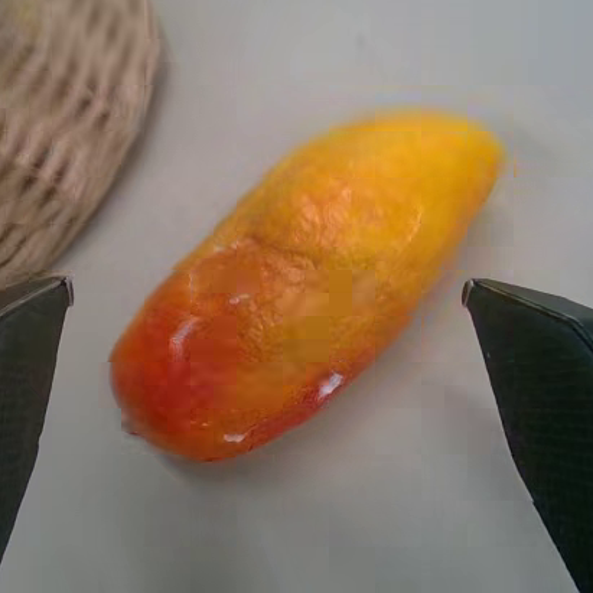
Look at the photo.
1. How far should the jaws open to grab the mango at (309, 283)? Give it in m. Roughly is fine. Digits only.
0.05
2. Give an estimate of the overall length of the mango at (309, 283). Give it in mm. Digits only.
110
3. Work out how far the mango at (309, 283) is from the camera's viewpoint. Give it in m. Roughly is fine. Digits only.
0.13
